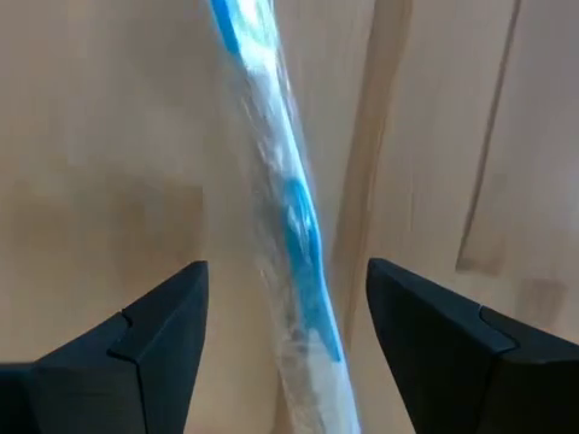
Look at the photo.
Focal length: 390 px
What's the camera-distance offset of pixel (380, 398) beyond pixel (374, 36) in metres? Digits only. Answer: 0.025
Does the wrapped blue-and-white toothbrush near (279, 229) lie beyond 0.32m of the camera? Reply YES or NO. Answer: NO
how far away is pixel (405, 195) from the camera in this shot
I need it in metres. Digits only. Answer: 0.133
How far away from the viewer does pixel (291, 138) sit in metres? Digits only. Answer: 0.124
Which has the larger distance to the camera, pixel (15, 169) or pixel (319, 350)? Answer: pixel (319, 350)
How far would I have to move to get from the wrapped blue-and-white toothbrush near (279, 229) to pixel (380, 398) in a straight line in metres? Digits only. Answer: 0.075
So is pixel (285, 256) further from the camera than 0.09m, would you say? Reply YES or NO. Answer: YES
